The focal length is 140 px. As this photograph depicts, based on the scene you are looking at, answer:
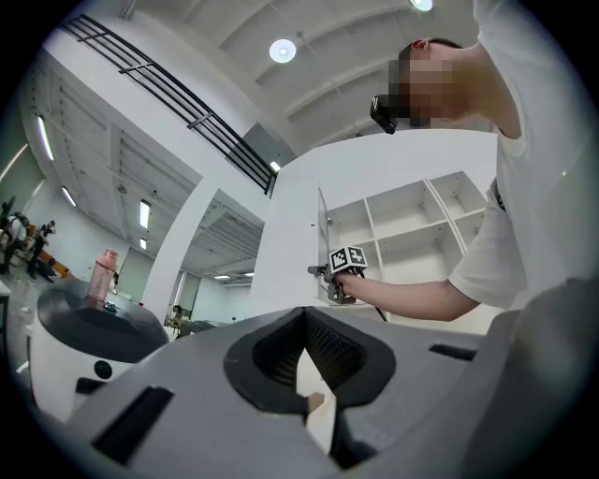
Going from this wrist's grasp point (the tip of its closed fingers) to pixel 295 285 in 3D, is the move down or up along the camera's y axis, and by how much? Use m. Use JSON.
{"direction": "down", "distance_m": 0.360}

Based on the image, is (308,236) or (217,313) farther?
(217,313)

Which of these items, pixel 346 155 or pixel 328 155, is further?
pixel 328 155

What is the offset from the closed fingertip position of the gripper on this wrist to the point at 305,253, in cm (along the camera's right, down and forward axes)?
(3.5, 8.6, 118.3)

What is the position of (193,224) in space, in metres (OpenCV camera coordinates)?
(-1.018, -0.132, 1.150)

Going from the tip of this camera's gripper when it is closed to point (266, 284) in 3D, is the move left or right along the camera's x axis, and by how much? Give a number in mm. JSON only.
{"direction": "left", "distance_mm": 362}

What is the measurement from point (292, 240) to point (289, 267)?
289 millimetres

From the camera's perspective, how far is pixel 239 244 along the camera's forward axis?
122.58 inches

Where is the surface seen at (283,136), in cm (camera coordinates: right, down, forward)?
(-47.8, -275.4, 332.3)

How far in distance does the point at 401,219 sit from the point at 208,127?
2.723m

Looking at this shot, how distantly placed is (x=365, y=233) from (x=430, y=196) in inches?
20.33

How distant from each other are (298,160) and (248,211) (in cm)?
139.9

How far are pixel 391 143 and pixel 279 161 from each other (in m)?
3.901

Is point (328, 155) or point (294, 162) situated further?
point (294, 162)

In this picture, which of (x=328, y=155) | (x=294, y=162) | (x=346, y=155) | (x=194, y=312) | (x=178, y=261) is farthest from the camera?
(x=194, y=312)

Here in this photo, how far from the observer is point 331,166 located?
1.730m

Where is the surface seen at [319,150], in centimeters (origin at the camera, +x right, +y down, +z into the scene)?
(31.7, -148.9, 216.0)

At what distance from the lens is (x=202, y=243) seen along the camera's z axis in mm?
3199

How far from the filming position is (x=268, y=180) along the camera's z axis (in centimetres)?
255.5

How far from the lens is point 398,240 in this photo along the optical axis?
28.04 inches

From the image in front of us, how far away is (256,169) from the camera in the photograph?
8.095ft

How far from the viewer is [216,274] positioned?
5243mm

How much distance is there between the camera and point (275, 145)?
370.0cm

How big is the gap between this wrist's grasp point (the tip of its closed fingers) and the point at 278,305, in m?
1.225

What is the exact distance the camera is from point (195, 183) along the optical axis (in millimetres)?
1361

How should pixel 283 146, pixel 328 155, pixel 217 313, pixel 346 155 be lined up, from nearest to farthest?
pixel 346 155 → pixel 328 155 → pixel 283 146 → pixel 217 313

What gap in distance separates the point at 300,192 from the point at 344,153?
0.807 m
